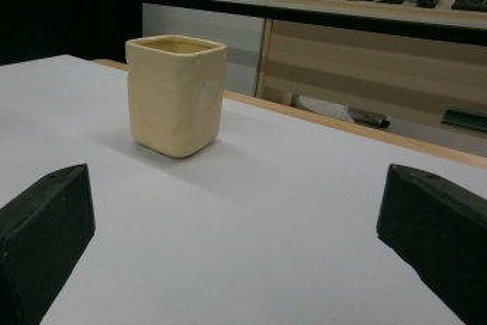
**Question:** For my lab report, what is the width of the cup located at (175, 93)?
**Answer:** 9.7 centimetres

